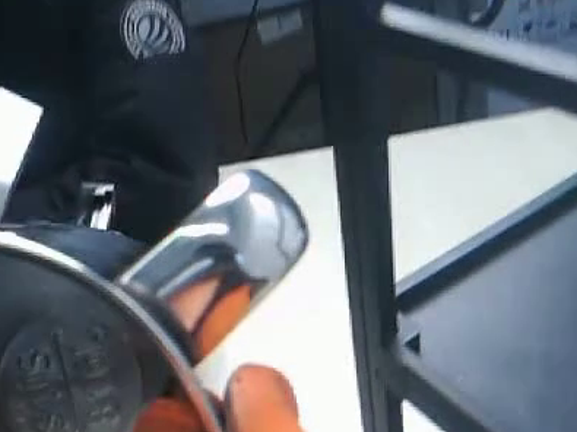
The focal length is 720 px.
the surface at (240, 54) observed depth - 65.4 in.
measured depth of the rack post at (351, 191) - 11.2 in.
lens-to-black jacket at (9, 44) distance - 26.6 in.
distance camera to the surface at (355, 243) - 11.7 in.
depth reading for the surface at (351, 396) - 20.8 in.
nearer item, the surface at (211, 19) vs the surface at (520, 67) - The surface at (520, 67).
